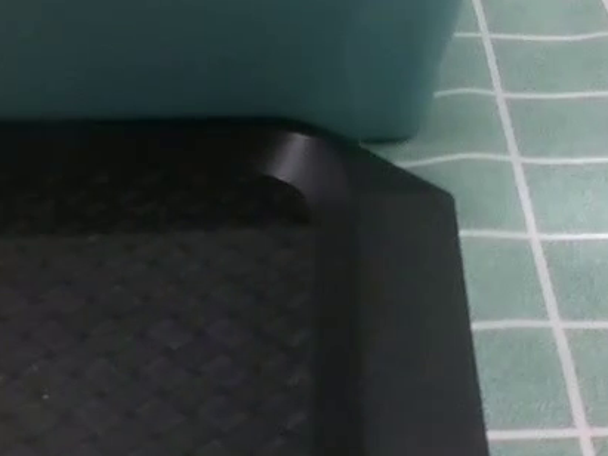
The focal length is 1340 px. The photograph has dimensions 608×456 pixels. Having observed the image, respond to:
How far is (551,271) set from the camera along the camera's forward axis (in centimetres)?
36.7

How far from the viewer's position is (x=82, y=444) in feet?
1.027

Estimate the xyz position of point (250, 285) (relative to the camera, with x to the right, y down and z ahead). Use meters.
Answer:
(-0.014, 0.015, 0.360)

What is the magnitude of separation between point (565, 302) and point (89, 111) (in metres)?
0.162

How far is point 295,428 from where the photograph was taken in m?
0.315

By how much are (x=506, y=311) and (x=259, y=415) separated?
3.01 inches

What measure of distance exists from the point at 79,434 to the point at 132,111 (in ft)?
0.445

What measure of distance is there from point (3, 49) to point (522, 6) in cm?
19.8

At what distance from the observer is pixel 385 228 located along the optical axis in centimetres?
33.0

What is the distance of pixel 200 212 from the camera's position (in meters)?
0.388

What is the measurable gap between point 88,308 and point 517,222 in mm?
124

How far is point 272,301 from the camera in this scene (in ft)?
1.166

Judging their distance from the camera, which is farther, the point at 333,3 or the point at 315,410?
the point at 333,3

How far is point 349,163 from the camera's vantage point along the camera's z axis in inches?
14.45

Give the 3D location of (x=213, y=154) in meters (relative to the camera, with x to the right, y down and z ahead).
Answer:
(-0.027, -0.022, 0.401)

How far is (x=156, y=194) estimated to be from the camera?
396 mm

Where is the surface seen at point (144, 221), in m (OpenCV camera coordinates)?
(-0.046, -0.002, 0.386)

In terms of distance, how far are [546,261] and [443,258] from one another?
0.064 metres

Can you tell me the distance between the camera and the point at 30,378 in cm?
33.3
